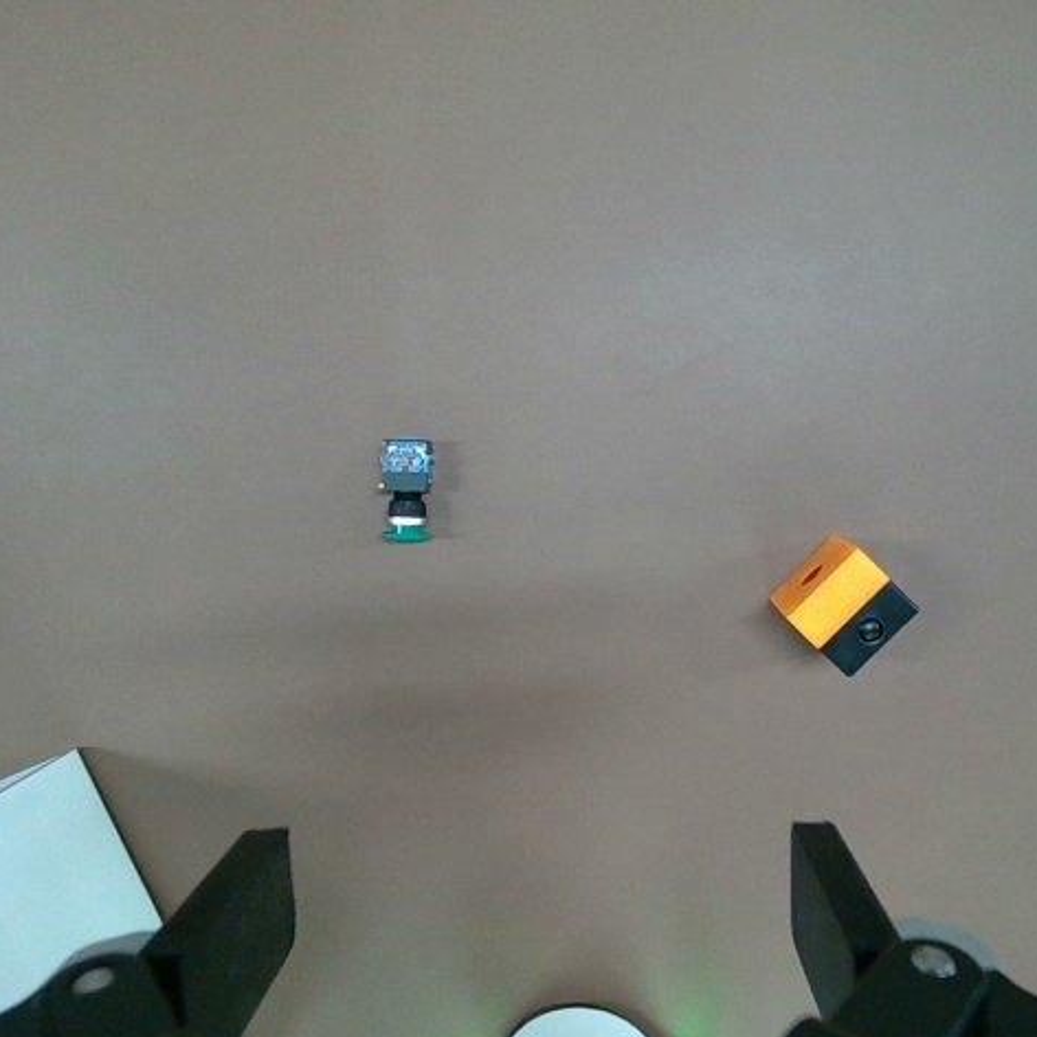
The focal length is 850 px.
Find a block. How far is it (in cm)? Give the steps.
Pixel: (840, 598)
Endpoints: (804, 565), (885, 645)
Span in the image = √((885 - 804)² + (645 - 565)²) = 114 px
True span ≈ 8.5 cm
Depth = focal length · true span / span in the image = 850 · 8.5 / 114 = 63.4 cm
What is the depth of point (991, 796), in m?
0.698
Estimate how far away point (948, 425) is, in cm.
66.1
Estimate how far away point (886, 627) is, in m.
0.605
